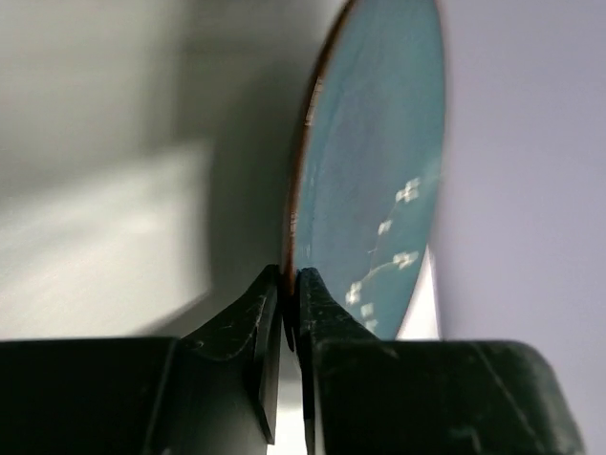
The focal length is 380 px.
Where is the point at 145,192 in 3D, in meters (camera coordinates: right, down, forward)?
(-0.046, -0.010, 0.109)

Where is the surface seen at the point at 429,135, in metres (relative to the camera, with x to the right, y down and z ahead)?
(0.083, -0.060, 0.243)

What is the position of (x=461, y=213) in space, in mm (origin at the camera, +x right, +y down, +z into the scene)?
(161, -14, 379)

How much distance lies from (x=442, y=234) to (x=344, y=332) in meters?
0.343

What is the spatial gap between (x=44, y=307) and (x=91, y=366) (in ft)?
0.227

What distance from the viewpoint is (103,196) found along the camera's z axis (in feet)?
0.324

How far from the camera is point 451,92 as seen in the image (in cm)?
34.0

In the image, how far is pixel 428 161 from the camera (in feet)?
0.812

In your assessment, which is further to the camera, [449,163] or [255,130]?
[449,163]

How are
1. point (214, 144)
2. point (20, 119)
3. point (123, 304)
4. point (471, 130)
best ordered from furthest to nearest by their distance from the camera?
point (471, 130), point (214, 144), point (123, 304), point (20, 119)

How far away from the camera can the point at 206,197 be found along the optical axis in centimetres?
12.8

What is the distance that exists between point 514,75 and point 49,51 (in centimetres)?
33.6

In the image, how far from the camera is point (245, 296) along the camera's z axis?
107 mm

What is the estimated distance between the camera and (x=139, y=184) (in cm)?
10.7

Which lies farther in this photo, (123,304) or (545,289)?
(545,289)

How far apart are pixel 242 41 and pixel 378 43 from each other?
0.226 ft

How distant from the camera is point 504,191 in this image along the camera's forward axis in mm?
350

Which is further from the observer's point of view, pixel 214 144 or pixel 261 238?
pixel 261 238

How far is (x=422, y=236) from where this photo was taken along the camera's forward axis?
0.814ft

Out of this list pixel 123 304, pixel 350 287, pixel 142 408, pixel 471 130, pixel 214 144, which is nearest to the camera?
pixel 142 408

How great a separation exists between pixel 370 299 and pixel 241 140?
0.121 meters

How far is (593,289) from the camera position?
1.126ft

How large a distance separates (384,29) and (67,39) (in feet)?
0.444
